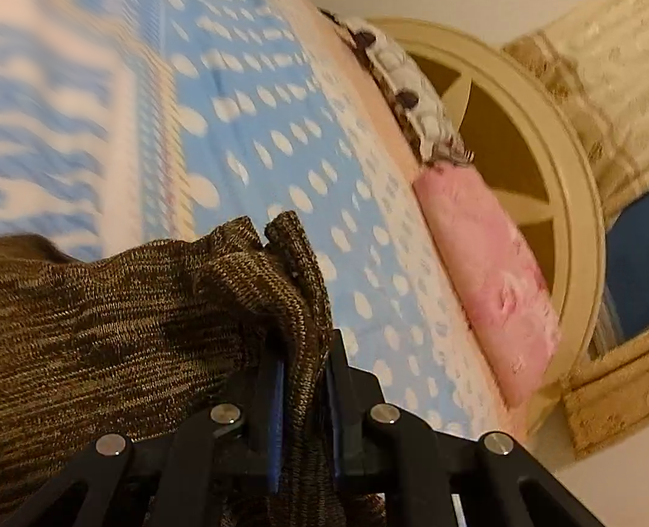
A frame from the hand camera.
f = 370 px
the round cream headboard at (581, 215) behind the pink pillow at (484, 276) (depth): 323 mm
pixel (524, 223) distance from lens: 1196 mm
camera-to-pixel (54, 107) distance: 173 mm
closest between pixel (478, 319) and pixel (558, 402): Pixel (478, 319)
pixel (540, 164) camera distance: 1160 mm
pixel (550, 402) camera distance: 1067 mm
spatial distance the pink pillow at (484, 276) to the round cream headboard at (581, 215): 671 mm
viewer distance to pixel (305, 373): 98 mm
